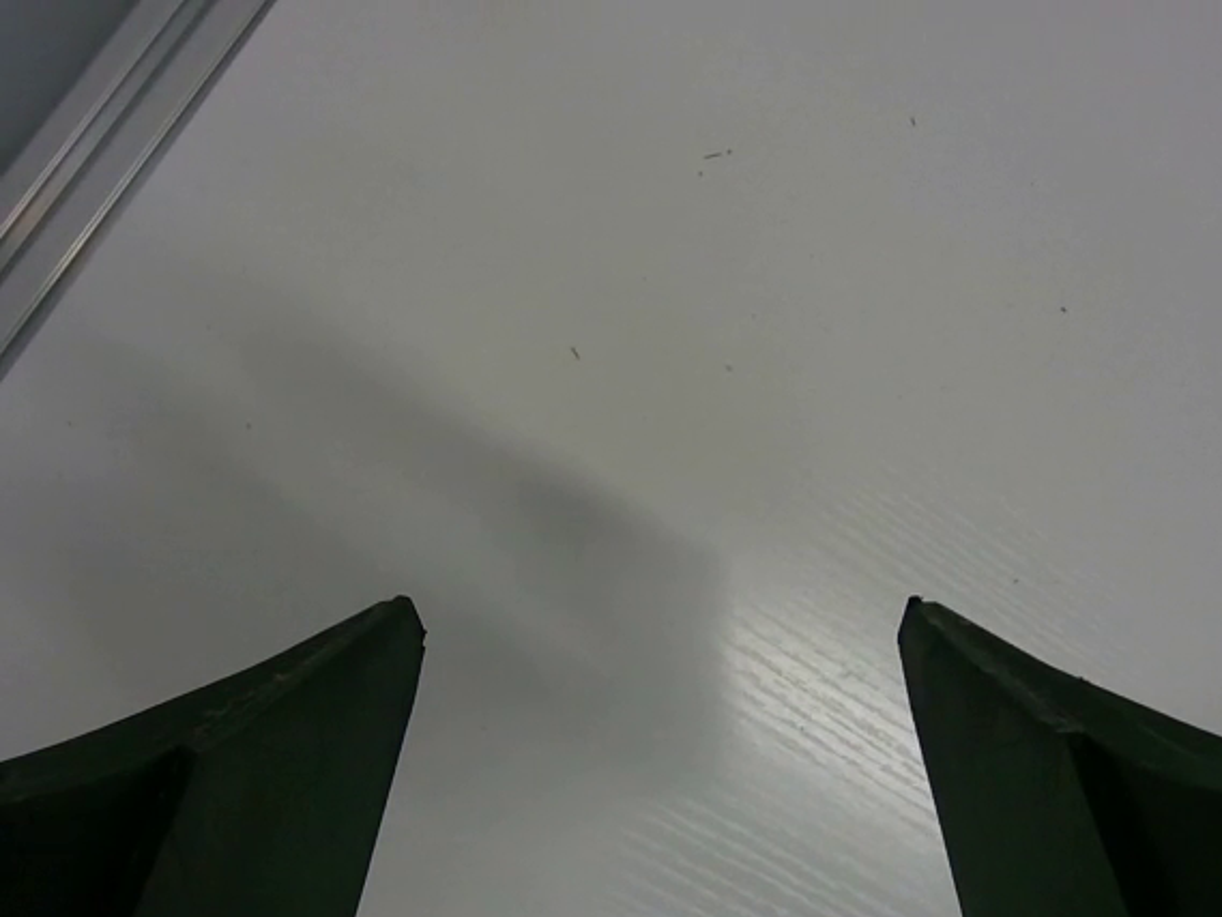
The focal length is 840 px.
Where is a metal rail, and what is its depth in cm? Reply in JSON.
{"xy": [108, 132], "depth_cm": 22.4}
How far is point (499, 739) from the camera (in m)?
0.225
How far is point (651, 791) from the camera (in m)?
0.230
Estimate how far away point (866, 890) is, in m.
0.237
